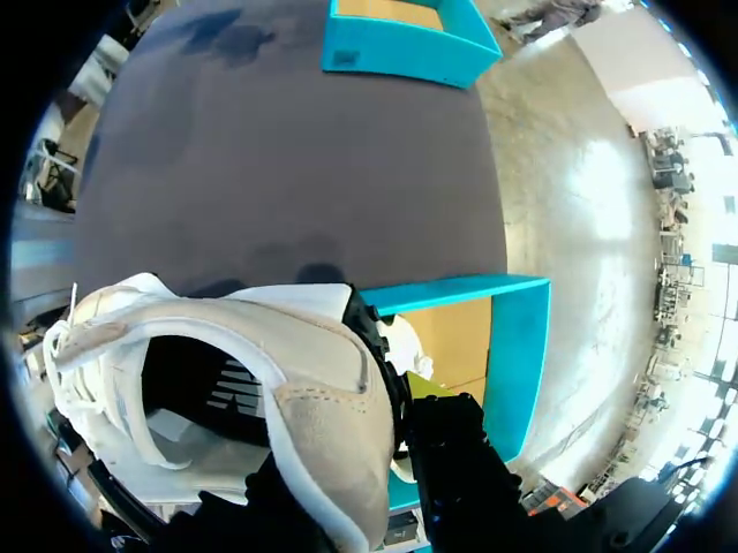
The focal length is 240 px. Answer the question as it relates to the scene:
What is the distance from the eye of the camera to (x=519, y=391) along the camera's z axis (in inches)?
14.38

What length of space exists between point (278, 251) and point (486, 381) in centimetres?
47.0

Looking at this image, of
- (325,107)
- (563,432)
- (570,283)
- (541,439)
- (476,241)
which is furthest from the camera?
(563,432)

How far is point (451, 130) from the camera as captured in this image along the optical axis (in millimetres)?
384

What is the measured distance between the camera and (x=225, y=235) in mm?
305

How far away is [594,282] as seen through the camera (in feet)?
5.983

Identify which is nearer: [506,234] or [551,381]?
[506,234]

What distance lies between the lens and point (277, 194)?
321 mm

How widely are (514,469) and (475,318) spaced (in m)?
2.869

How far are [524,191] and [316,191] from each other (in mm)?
1595

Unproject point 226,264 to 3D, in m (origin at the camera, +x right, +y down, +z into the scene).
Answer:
(-0.240, -0.029, 0.311)

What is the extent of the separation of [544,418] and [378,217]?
271.4cm

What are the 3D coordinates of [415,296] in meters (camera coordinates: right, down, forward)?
(0.035, 0.015, 0.281)

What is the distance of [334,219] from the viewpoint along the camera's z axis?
0.349 m

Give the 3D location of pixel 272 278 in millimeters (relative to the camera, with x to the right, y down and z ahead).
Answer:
(-167, -8, 334)

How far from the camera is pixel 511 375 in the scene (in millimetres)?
387

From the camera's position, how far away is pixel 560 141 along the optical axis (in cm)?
151.6

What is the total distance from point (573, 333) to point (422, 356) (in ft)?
7.540

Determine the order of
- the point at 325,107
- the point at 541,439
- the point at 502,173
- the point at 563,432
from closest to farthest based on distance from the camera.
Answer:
1. the point at 325,107
2. the point at 502,173
3. the point at 541,439
4. the point at 563,432

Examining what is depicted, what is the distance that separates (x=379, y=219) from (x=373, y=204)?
0.085 feet

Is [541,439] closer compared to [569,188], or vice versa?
[569,188]

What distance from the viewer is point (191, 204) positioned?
0.281m

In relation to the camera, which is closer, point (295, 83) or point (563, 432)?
point (295, 83)
